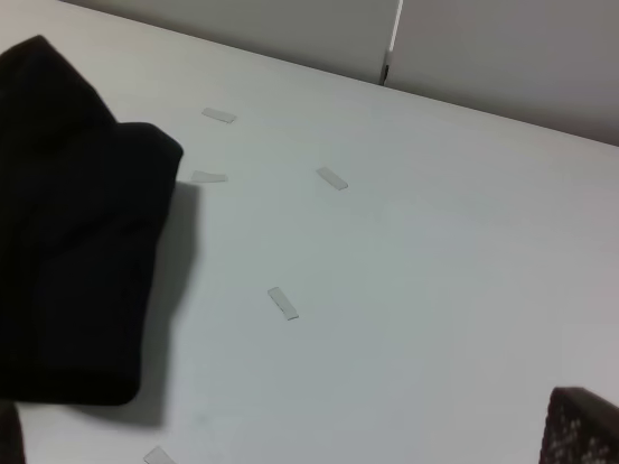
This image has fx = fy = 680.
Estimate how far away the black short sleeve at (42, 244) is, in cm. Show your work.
Actual span: about 25.0 cm
Opposite edges: (42, 37), (42, 402)
Span in pixels = 402 - 37 = 365 px
Distance from the camera = focal length * actual span / span in pixels = 680 * 25.0 / 365 = 46.6 cm
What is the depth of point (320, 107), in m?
0.665
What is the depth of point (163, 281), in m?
0.497
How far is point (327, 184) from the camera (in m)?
0.587
